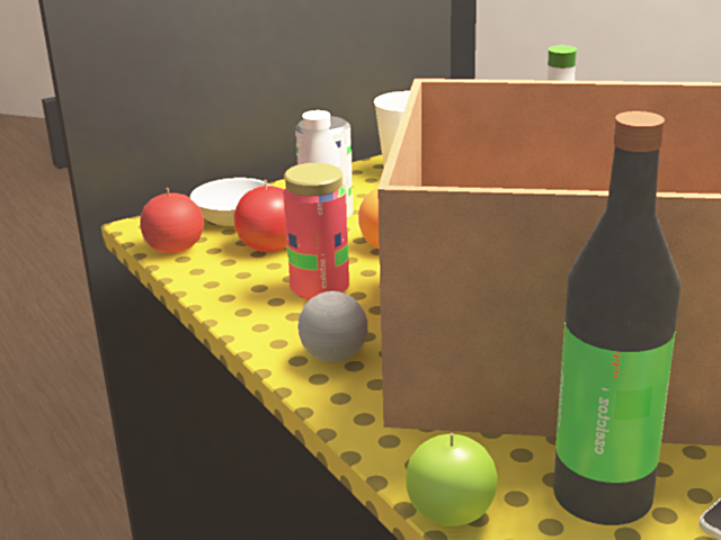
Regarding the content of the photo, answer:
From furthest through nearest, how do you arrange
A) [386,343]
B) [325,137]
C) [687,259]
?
[325,137] > [386,343] > [687,259]

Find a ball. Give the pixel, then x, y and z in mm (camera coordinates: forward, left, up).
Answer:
(332, 326), at (907, 25, -52)

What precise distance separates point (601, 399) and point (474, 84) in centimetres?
42.5

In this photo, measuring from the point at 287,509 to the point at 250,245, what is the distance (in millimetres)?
696

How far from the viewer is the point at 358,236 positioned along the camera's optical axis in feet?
3.937

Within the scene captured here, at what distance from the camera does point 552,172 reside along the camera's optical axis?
1.032 metres

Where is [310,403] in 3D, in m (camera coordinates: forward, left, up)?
(0.886, 0.045, -0.119)

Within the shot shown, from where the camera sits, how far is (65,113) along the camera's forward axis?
123.4 centimetres

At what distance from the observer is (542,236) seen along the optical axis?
0.749 m

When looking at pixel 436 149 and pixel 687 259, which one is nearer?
pixel 687 259

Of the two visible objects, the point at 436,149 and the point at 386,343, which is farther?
the point at 436,149

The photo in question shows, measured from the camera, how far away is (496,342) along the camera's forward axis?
2.612 feet

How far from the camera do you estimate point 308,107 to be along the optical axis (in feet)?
4.658

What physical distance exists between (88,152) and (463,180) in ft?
1.666

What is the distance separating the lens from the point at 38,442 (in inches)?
89.78

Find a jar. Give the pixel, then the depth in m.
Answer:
(316, 230), 1.014 m

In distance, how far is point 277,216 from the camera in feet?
3.694

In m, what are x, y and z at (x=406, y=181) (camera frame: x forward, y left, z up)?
(0.893, -0.041, 0.080)

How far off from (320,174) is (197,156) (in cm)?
38.9

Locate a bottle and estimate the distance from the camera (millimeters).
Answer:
[617, 342], 661 millimeters
